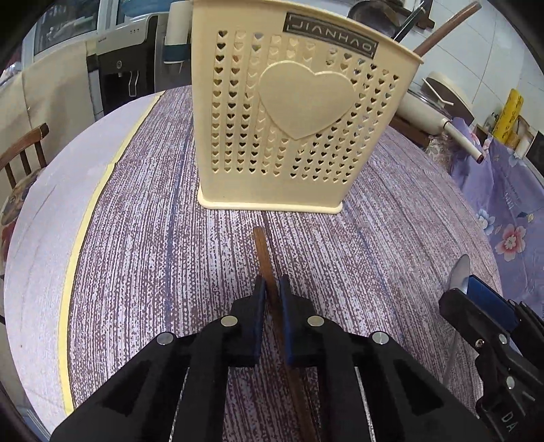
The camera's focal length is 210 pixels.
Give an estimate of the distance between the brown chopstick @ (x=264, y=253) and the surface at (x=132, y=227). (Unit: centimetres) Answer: about 11 centimetres
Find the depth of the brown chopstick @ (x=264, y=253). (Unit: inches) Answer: about 6 inches
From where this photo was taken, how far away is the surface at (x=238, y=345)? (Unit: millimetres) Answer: about 69 millimetres
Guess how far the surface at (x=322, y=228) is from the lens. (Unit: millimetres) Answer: about 174 millimetres
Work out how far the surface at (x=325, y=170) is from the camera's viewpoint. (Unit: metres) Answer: about 0.15 metres
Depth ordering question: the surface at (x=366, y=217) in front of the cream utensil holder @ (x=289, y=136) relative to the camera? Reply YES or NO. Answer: NO
